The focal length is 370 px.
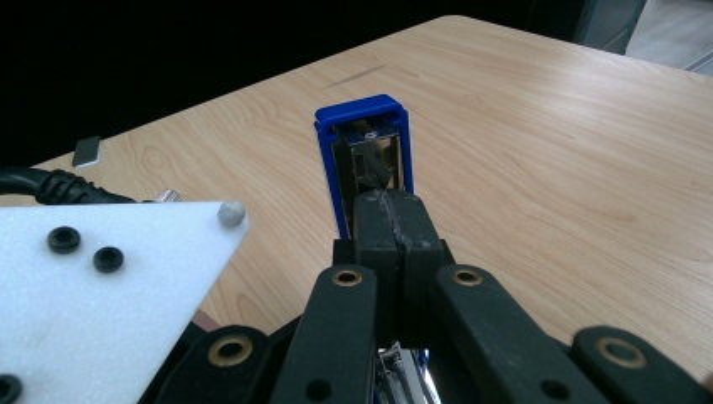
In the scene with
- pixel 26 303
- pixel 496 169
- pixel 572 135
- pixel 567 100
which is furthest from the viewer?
pixel 567 100

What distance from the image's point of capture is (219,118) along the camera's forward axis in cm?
37.4

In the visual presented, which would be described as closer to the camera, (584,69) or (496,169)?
(496,169)

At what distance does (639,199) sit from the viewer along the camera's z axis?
245 millimetres

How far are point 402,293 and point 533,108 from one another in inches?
12.76

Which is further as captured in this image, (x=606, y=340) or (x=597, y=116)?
(x=597, y=116)

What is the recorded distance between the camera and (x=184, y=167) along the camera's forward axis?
0.316m

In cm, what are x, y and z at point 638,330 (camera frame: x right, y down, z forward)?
(14.1, 6.4, 18.1)

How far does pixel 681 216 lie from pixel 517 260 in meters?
0.116

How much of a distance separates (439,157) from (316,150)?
104mm

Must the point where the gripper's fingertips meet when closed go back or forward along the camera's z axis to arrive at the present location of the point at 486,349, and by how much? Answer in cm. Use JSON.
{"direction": "back", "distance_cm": 6.0}

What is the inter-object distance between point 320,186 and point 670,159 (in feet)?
0.869

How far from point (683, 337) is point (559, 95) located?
0.249 m

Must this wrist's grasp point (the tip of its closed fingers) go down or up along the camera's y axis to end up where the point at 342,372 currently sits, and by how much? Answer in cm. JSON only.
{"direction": "down", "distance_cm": 1.6}

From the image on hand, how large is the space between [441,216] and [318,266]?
90 millimetres

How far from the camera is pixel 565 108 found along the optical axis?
0.336 metres

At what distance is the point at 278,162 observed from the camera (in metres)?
0.310

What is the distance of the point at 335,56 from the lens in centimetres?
46.9

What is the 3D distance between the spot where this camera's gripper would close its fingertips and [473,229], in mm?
143

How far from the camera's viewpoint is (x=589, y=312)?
0.622ft

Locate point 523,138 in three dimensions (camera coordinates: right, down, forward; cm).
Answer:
(14.2, -5.3, 30.7)

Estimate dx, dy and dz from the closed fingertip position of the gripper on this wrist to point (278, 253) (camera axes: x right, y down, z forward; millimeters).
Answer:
(-59, 27, 125)

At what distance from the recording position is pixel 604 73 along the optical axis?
14.97 inches

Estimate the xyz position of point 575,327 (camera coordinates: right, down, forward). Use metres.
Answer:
(0.112, 0.064, 0.184)

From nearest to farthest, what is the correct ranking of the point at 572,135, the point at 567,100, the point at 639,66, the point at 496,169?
the point at 496,169, the point at 572,135, the point at 567,100, the point at 639,66

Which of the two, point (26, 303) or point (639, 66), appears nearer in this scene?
point (26, 303)

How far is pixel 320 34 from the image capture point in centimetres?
70.4
